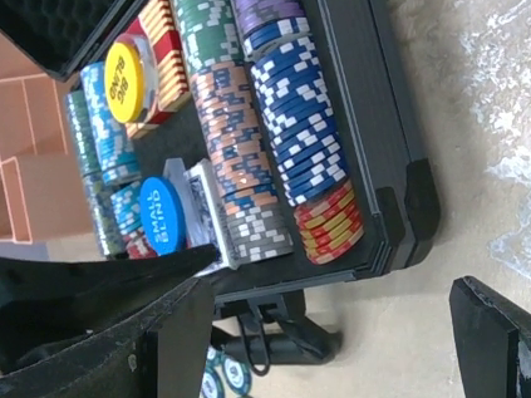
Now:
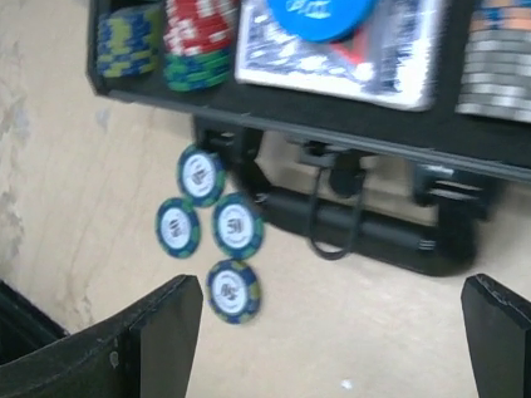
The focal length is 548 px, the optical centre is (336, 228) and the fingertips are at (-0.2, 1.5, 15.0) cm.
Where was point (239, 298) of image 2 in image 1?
out of view
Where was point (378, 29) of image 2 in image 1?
[196, 233]
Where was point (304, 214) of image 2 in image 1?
[242, 349]
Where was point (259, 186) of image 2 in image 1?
[218, 340]
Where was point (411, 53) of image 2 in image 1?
[216, 239]
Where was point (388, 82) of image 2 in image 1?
[215, 259]
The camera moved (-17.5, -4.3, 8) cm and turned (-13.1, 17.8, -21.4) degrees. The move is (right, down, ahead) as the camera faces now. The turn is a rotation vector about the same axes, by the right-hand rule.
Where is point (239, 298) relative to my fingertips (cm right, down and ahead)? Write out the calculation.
In image 1: out of view, so can't triangulate
Depth ~ 32.7 cm
Right of the camera = (x - centre x) * depth / focal length = (239 - 336) * 32.7 / 548 = -5.8 cm
Down from the camera = (y - centre y) * depth / focal length = (298 - 228) * 32.7 / 548 = 4.2 cm
Offset = (right, down, depth) - fingertips = (-5.8, 4.2, 32.7) - (-0.2, 1.5, 15.0) = (-5.6, 2.7, 17.7) cm
Would closing now pinch that exact spot? no
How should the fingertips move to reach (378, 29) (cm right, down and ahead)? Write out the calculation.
In image 1: (196, 233)
Lens distortion: small
Corrected for the turn = (196, 233) rotated by (13.1, -17.8, 21.4) degrees = (21, 2)
Shift in x = 21 - 378 = -357 px
Pixels from centre = 21 - 336 = -315 px
Depth = (focal length * move right - pixels from centre * move ahead) / shift = (548 * (-17.5) - (-315) * 8) / (-357) = (-9590 - (-2520)) / (-357) = -7070 / (-357) = 19.8 cm
Right of the camera = (x - centre x) * depth / focal length = (378 - 336) * 19.8 / 548 = 1.5 cm
Down from the camera = (y - centre y) * depth / focal length = (29 - 228) * 19.8 / 548 = -7.2 cm
Offset = (right, down, depth) - fingertips = (1.5, -7.2, 19.8) - (-0.2, 1.5, 15.0) = (1.7, -8.7, 4.8) cm
Would closing now pinch that exact spot? no
